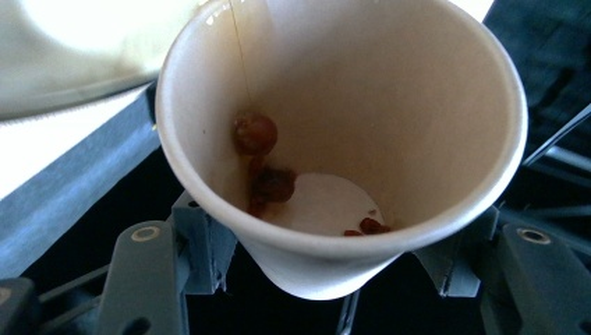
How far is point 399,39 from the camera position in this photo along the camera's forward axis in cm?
8.4

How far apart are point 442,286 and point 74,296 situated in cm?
9.0

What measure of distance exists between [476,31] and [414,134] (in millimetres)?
32

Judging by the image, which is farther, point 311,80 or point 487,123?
point 311,80

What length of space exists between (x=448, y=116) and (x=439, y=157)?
0.011m

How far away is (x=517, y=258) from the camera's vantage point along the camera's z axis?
2.46 inches

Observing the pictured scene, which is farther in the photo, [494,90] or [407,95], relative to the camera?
[407,95]

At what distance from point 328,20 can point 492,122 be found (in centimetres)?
5.1

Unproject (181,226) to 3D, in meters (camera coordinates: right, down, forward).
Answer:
(-0.028, 0.015, 0.076)

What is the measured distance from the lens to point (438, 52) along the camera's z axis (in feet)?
0.255

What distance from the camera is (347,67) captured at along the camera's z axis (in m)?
0.097

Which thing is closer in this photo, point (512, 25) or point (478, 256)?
point (478, 256)

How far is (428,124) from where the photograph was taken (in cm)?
8.6

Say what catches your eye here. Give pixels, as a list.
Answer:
- paper cup [335, 161]

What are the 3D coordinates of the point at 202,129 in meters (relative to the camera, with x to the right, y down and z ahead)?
(-0.023, -0.010, 0.077)

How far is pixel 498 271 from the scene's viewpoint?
2.80 inches

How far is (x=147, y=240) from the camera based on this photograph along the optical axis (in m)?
0.068

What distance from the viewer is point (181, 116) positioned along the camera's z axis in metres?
0.064
